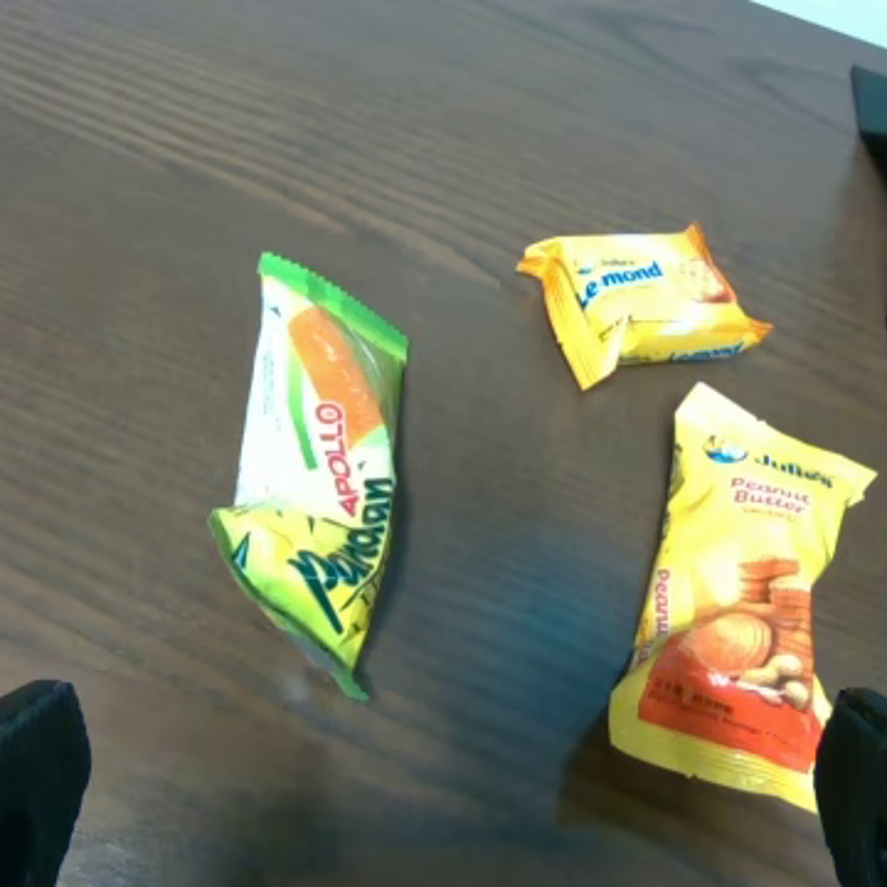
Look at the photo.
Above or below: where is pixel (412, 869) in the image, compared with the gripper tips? below
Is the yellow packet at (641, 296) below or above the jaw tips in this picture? above
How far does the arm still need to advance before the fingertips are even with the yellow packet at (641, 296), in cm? 20.7 centimetres
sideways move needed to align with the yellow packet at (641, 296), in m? right by 0.069 metres
